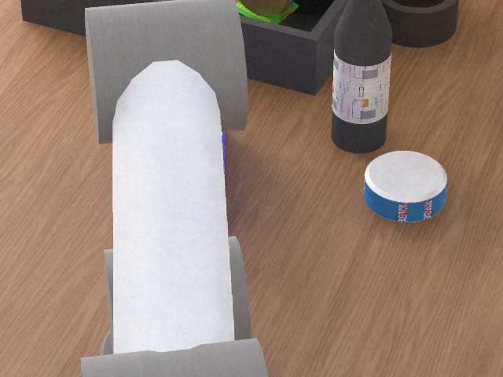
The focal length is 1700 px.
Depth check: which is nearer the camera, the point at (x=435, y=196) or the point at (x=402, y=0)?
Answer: the point at (x=435, y=196)
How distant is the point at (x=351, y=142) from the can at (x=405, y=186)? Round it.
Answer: approximately 11 cm
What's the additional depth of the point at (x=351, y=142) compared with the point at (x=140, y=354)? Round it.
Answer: approximately 71 cm
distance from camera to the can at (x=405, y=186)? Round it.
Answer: approximately 174 cm
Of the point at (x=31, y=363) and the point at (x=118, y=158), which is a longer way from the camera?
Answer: the point at (x=31, y=363)
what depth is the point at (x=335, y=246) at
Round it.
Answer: approximately 172 cm
